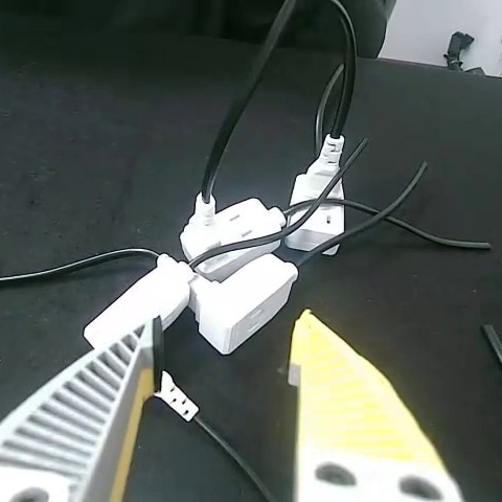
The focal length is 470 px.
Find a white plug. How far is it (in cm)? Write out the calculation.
Position in the image: (231, 309)
Endpoints: (199, 327), (280, 259)
Apparent span = sqrt((280 - 199)^2 + (327 - 259)^2) = 106 px
Real span: about 5.1 cm
Distance from the camera = focal length * real span / apparent span = 470 * 5.1 / 106 = 22.6 cm
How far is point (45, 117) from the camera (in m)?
0.328
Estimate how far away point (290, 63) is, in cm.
38.8
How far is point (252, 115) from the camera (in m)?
0.343
